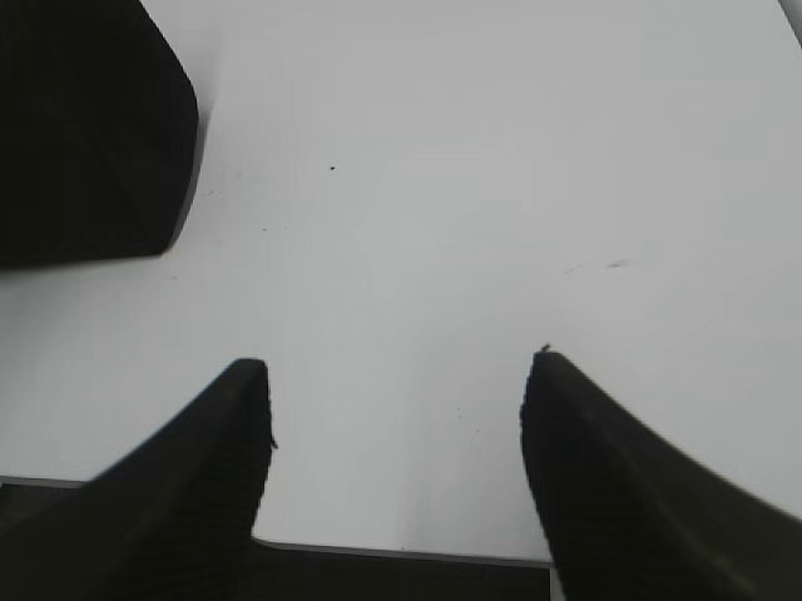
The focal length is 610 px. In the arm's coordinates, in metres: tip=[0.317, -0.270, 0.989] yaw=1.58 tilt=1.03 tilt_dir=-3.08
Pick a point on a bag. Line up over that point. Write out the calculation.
Bag: pixel (88, 125)
Spot straight below the gripper: (429, 582)
Gap right in the image ≈ -0.179 m
Gap up in the image ≈ 0.225 m
Image right, in the arm's axes = (cos(yaw), sin(yaw)) = (cos(1.58), sin(1.58)) = (-0.009, 1.000)
Image up, in the arm's axes = (-sin(yaw), cos(yaw)) = (-1.000, -0.009)
Move = gap right * image right + gap up * image up = -0.179 * (-0.009, 1.000) + 0.225 * (-1.000, -0.009) = (-0.223, -0.181) m
New position = tip + move = (0.317, -0.270) + (-0.223, -0.181) = (0.094, -0.451) m
Length of the move = sqrt((-0.223)^2 + (-0.181)^2) = 0.287 m
Lined up already (within 0.02 m)? 0.287 >= 0.02, so no
